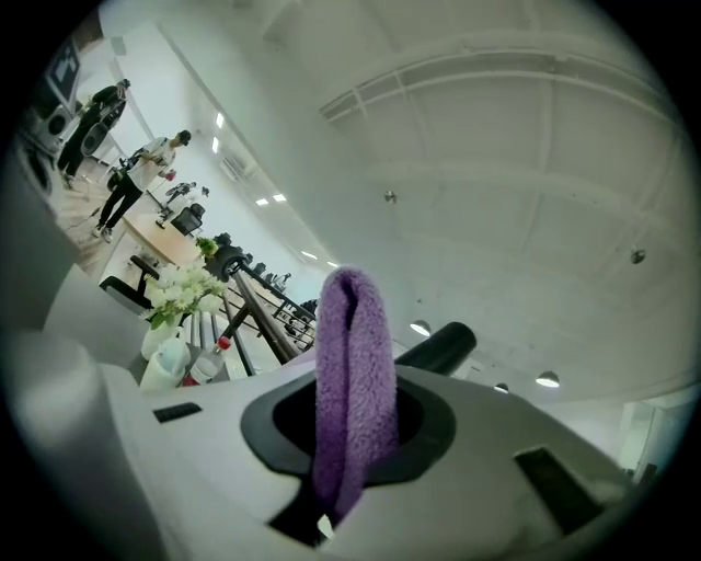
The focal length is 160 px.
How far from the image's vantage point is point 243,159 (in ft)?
14.01

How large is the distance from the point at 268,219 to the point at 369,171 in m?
5.18

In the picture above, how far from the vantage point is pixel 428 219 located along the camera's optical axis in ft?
8.74

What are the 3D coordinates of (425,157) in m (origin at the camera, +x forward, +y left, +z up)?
(1.889, -1.027, 1.673)

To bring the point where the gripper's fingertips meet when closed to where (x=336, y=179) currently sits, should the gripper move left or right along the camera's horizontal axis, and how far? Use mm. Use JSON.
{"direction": "left", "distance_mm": 252}

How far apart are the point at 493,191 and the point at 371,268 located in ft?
9.36

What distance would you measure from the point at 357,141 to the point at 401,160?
0.80m

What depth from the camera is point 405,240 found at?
3373 millimetres

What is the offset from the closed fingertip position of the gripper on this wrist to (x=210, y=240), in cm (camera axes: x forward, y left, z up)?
(102.7, 120.3, 36.2)

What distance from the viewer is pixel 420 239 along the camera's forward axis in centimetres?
310.7

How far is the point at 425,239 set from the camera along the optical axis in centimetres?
303.0

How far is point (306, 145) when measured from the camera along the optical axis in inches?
79.03

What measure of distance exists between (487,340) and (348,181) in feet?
17.79

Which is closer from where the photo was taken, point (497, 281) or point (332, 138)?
point (332, 138)

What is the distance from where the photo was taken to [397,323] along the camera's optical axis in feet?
20.11

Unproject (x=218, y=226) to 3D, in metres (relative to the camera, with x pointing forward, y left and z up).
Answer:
(4.800, 4.799, 1.806)

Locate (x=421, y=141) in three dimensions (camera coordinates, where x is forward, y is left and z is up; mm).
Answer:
(1750, -930, 1818)

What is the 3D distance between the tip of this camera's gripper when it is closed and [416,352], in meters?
0.08

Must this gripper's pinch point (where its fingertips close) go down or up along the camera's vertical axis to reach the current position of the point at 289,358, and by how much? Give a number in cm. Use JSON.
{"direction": "down", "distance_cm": 24.4}

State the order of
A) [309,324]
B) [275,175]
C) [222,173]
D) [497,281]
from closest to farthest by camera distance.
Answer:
[275,175] → [497,281] → [309,324] → [222,173]

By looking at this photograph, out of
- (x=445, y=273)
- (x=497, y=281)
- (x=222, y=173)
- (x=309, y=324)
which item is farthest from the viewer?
(x=222, y=173)

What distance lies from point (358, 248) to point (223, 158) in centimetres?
630.5

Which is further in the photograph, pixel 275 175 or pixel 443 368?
pixel 275 175

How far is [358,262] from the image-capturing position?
11.847 ft

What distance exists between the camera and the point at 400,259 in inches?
154.06

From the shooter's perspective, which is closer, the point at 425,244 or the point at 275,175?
the point at 275,175

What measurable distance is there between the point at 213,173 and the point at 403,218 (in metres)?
6.69
